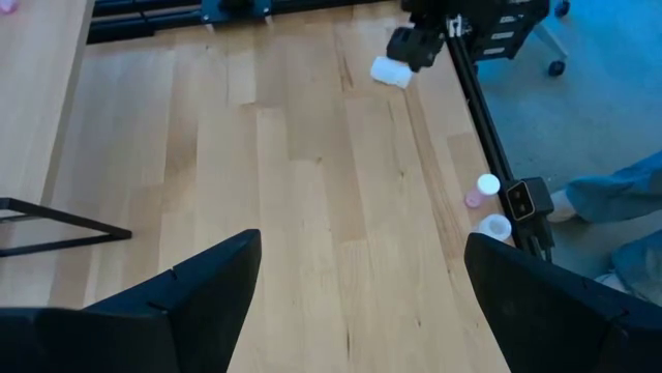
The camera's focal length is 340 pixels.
Find the distance between point (441, 289) and the camera. Write numbers in words.
forty-two centimetres
Farther one, point (613, 170) or the white bottle @ (391, 70)?
point (613, 170)
Depth ordering question: point (570, 288) in front of point (366, 241) relative to the camera?
yes
I'm trying to tell which is farther from the camera, point (522, 93) or point (87, 117).
point (522, 93)
distance camera point (489, 179)
Write numbers in words.
forty-one centimetres
